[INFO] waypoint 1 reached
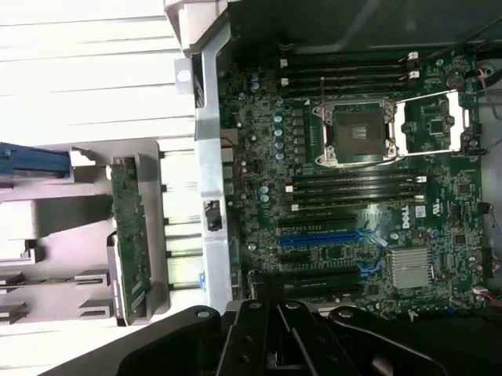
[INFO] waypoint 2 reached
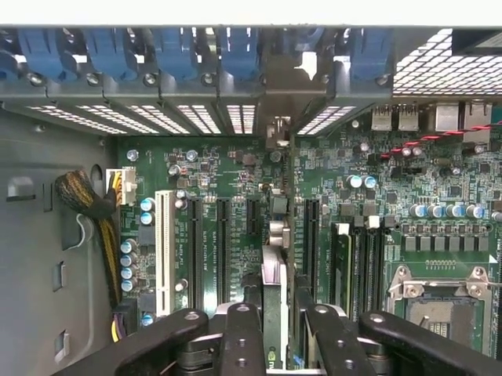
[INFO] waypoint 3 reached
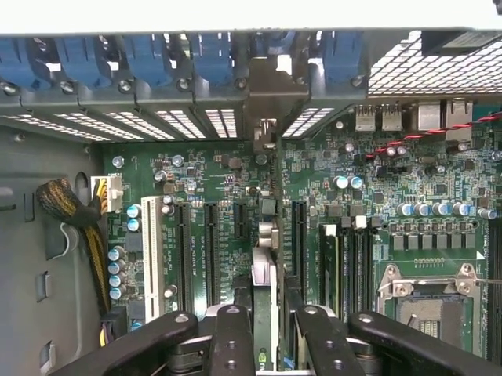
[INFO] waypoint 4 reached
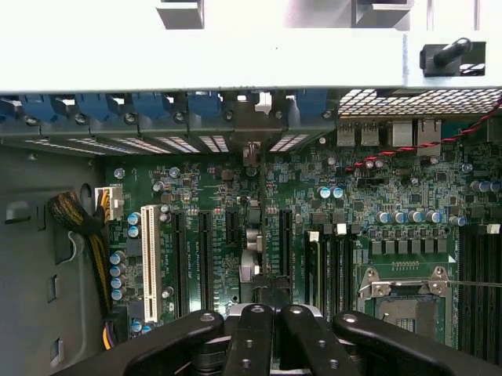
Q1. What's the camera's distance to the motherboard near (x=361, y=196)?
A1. ~24.0 centimetres

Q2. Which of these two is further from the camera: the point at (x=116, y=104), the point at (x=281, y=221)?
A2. the point at (x=281, y=221)

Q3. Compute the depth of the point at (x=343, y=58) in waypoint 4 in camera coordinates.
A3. ~8.7 centimetres

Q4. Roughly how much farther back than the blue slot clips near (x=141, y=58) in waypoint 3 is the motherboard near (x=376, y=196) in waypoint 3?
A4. ~12.6 centimetres

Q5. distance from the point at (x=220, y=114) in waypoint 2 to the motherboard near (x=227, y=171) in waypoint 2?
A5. ~7.9 centimetres

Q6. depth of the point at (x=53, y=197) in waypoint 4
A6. ~18.0 centimetres

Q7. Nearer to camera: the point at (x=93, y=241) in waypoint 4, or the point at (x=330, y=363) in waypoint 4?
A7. the point at (x=330, y=363) in waypoint 4

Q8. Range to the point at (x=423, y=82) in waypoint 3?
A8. ~15.6 centimetres

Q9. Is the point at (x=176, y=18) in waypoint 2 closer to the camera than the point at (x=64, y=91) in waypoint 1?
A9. yes

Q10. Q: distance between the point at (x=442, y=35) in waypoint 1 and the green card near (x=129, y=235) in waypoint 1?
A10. ~38.3 centimetres

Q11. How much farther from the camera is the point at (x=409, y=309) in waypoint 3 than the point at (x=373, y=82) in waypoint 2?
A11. 11.3 centimetres

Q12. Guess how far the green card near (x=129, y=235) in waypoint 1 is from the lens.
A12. ~30.3 centimetres

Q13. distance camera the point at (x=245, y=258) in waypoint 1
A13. ~35.2 centimetres

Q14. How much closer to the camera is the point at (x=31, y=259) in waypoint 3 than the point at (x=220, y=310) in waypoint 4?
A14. 8.8 centimetres

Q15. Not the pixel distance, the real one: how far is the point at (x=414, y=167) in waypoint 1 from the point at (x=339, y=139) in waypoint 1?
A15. ~9.5 centimetres

